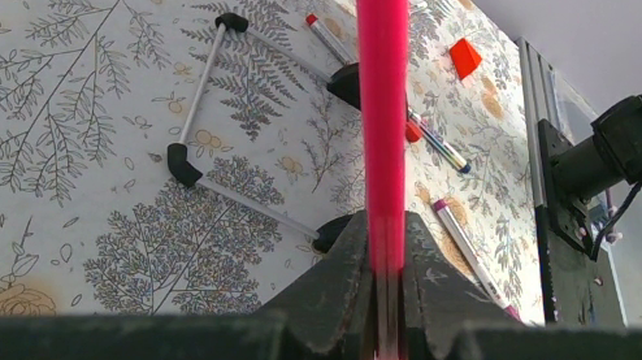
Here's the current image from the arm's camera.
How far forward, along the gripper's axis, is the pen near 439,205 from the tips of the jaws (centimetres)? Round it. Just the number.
18
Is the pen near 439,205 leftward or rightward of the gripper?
right
